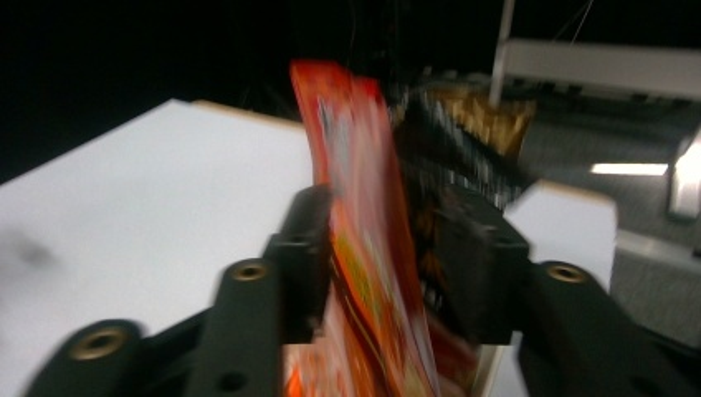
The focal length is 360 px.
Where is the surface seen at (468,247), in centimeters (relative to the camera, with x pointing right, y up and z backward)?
(2.7, -1.1, -8.1)

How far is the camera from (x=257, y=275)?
68 millimetres

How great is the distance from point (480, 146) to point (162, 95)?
1.52 metres

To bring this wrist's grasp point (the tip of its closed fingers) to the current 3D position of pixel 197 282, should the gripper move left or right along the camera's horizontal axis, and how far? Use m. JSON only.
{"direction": "left", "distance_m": 0.168}

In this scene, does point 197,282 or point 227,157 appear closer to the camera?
point 197,282

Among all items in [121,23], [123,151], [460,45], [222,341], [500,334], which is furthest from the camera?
[460,45]

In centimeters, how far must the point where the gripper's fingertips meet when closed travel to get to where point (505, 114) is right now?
14.2

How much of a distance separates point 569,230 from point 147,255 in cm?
46.4

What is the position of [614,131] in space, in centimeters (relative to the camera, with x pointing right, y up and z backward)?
(118.6, 29.8, -159.8)

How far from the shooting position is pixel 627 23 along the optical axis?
1487 millimetres

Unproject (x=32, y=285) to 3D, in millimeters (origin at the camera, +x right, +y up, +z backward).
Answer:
(-351, -97, -395)

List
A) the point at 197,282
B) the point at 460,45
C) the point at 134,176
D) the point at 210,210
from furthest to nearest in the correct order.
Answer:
the point at 460,45
the point at 134,176
the point at 210,210
the point at 197,282

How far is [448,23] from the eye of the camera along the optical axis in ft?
6.68

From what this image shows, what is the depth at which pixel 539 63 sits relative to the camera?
1480 millimetres

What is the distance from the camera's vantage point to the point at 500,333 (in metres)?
0.08

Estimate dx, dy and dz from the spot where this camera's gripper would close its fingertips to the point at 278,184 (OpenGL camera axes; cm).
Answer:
(-10.6, 2.5, -37.9)

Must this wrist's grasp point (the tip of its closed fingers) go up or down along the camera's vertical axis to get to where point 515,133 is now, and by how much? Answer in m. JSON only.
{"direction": "up", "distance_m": 0.045}

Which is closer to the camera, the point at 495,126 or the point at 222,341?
the point at 222,341

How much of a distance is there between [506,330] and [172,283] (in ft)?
1.24

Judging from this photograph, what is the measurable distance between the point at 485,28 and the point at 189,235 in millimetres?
2030

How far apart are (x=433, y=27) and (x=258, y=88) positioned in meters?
1.11

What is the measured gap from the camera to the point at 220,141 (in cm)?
60.2

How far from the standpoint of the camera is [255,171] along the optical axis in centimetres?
52.4

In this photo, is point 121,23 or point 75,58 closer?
point 75,58

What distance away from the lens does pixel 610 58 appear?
1.33 m

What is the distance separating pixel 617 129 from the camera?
160.4 centimetres

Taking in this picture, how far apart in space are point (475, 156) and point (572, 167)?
1542mm
